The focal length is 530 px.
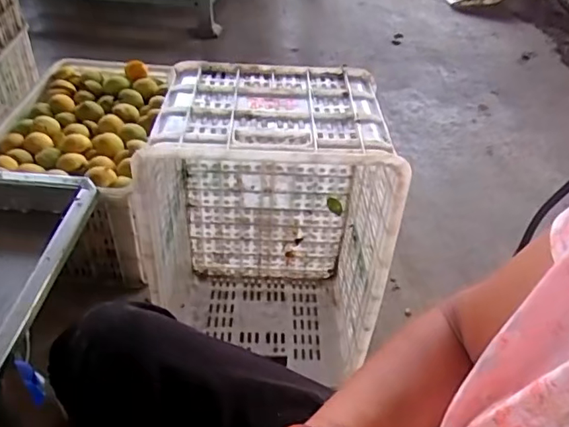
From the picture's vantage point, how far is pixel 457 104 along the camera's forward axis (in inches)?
70.05

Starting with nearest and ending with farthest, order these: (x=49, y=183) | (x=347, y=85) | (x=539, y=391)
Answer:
(x=539, y=391) < (x=49, y=183) < (x=347, y=85)

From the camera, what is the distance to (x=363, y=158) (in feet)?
2.139

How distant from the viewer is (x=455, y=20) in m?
2.301

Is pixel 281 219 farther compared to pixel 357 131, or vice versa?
pixel 281 219

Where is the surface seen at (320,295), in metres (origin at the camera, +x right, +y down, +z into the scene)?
(0.077, 0.172, 1.113)

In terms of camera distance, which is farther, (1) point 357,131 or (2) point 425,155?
(2) point 425,155

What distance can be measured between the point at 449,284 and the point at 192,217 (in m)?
0.610

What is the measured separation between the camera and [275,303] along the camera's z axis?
1097 millimetres

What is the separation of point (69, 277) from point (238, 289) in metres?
0.349

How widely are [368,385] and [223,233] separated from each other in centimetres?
74.7

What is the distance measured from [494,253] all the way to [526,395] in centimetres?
108.9

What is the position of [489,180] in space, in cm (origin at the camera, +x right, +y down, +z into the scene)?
(56.8, -9.1, 147.2)

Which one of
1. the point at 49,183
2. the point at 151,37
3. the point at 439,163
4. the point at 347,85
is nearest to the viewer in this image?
the point at 49,183

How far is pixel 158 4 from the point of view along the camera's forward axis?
202.8 centimetres

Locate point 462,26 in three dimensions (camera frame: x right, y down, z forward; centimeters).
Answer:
(75.9, -80.0, 226.1)

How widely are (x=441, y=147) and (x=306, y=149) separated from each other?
3.345 ft

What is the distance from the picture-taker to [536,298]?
264 millimetres

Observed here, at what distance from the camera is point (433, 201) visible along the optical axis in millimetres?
1364

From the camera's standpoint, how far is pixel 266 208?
3.357 feet

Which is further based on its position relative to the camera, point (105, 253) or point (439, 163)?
point (439, 163)

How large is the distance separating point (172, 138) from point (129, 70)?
69.8 centimetres

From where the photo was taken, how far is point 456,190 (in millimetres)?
1442
